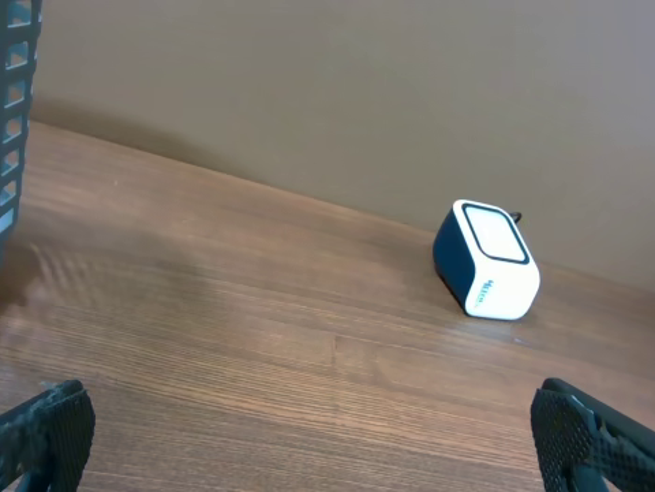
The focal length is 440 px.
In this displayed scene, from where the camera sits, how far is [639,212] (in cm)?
65.1

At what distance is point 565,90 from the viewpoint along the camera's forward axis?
563mm

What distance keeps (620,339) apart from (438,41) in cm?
43.1

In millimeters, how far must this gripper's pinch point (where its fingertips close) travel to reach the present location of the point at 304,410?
231

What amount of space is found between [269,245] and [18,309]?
243 mm

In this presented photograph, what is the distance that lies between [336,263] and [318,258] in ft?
0.070

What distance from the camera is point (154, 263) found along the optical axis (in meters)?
0.399

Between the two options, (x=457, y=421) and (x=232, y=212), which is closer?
(x=457, y=421)

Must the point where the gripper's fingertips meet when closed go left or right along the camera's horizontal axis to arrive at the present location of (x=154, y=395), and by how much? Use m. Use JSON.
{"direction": "left", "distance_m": 0.108}

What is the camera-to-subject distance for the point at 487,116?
580mm

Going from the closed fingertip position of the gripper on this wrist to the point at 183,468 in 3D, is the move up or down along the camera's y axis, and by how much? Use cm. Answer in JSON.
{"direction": "down", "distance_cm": 9.3}

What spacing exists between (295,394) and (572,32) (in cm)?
52.1

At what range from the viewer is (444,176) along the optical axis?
623 millimetres

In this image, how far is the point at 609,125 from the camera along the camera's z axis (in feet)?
1.920

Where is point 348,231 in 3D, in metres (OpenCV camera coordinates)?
(0.027, -0.018, 0.575)

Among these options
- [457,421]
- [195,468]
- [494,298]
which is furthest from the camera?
[494,298]

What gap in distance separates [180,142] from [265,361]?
37.8 cm

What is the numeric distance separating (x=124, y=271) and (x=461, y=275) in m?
0.343

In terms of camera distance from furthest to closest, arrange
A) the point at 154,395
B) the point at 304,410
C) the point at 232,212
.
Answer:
the point at 232,212 → the point at 304,410 → the point at 154,395

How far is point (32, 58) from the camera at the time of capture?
0.844 feet

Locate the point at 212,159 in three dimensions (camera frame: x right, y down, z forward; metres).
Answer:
(-0.160, -0.120, 0.611)

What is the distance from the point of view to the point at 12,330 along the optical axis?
0.950 ft

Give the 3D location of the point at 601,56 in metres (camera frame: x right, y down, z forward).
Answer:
(0.332, -0.230, 0.542)

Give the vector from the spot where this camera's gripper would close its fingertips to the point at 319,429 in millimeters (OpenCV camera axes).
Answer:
(-2, 92, 207)

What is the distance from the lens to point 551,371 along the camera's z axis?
1.480ft

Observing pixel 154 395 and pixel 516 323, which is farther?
pixel 516 323

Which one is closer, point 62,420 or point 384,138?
point 62,420
